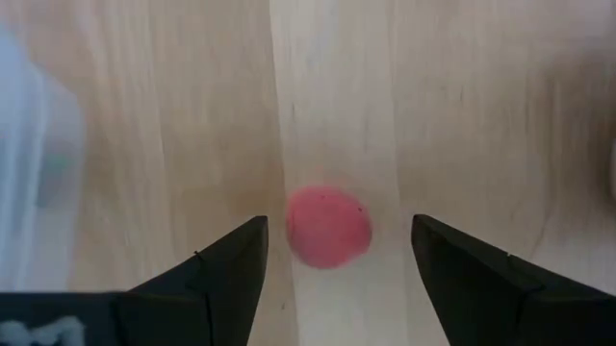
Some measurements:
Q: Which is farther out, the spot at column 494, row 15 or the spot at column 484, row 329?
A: the spot at column 494, row 15
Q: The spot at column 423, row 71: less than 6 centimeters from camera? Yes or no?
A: no
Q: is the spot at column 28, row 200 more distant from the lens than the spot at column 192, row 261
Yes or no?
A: yes
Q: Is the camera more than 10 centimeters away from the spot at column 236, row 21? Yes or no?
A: yes
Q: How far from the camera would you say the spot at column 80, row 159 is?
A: 12.5 centimeters
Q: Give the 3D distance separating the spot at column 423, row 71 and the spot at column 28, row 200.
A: 17.0 centimeters
